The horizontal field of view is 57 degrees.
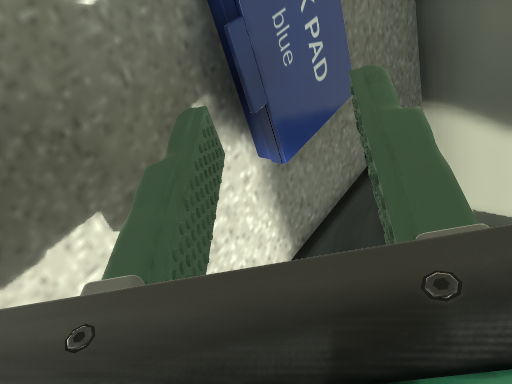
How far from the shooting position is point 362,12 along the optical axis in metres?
0.292

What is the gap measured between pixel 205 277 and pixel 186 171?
0.055m

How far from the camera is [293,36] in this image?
0.705 ft

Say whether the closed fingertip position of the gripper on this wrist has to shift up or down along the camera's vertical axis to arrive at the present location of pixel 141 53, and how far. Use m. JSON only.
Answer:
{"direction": "up", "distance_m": 0.028}

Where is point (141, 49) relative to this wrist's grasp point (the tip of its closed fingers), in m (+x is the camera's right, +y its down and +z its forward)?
(-0.052, -0.029, 0.027)

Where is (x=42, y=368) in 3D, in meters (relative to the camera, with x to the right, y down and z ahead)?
(-0.030, 0.025, 0.065)

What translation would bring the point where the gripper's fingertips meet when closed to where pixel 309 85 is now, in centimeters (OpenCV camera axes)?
(1.8, -2.8, 8.2)

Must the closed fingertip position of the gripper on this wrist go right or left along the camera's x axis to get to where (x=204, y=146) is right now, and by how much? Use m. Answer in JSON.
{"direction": "left", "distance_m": 0.024}

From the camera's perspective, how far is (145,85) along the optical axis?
0.182 m

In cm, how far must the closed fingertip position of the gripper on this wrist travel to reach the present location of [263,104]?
6.0

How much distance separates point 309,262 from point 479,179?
0.395m

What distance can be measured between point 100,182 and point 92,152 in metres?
0.012

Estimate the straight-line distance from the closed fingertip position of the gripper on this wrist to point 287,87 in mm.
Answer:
73

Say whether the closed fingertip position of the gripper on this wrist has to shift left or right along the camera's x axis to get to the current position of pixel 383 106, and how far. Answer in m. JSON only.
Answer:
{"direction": "right", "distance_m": 0.023}

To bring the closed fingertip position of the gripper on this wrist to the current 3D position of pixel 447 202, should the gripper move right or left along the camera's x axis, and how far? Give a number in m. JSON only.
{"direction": "right", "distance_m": 0.026}

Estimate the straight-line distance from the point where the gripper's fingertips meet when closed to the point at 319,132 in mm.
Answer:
137

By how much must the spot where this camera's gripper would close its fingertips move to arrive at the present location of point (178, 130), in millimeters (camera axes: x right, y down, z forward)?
(-32, 7, -12)

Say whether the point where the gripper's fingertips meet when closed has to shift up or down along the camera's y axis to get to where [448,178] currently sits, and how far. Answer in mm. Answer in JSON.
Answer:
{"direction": "down", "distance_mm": 22}

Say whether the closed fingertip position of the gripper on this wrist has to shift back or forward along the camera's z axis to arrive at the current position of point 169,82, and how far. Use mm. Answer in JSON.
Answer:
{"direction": "forward", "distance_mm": 40}

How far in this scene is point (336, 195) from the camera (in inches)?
12.44
